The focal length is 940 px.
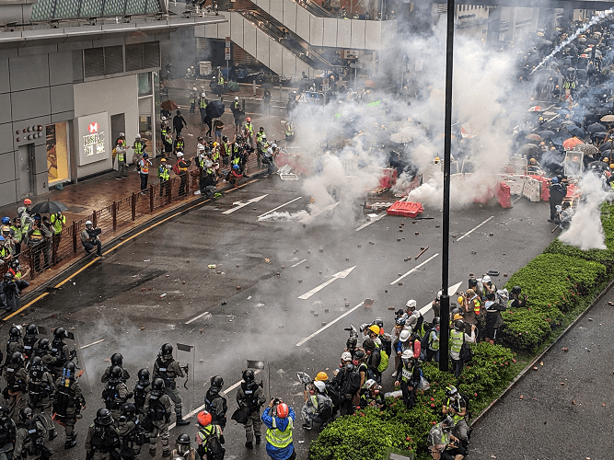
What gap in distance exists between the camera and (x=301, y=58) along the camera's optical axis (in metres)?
49.2

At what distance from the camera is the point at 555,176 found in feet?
94.4

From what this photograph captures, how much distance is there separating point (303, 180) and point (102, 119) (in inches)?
255

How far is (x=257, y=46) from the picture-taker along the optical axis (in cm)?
4900

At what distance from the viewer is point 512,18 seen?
7032 cm

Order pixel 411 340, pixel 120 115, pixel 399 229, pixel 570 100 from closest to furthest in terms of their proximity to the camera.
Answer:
pixel 411 340, pixel 399 229, pixel 120 115, pixel 570 100

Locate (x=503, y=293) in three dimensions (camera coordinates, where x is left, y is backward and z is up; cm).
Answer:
(-376, -1796, -121)

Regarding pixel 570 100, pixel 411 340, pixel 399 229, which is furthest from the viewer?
pixel 570 100

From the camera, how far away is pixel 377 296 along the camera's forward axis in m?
20.1

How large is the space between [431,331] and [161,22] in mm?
17532

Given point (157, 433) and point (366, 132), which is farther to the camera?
point (366, 132)

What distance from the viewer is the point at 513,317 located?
17.6 m

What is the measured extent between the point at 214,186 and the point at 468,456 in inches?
620

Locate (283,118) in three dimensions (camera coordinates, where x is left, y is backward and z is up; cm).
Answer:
(103, -4099, 484)

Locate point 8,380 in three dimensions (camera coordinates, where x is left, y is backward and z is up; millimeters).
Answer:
(4490, -14520, -2270)

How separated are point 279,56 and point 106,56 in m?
20.7

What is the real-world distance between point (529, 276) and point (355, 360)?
260 inches

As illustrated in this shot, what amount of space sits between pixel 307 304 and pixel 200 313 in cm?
220

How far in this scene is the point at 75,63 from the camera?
27.9m

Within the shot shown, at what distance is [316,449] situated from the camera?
511 inches

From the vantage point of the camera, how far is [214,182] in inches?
1100

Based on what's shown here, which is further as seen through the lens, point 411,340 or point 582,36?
point 582,36
